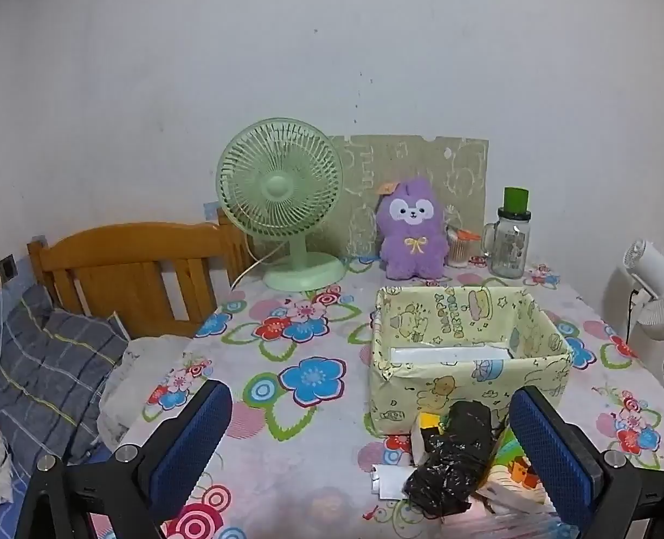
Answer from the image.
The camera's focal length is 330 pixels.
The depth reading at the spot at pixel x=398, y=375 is 264 mm.
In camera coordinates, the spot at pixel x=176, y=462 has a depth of 69 mm.
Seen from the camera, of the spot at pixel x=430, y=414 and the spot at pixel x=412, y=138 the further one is the spot at pixel x=412, y=138.
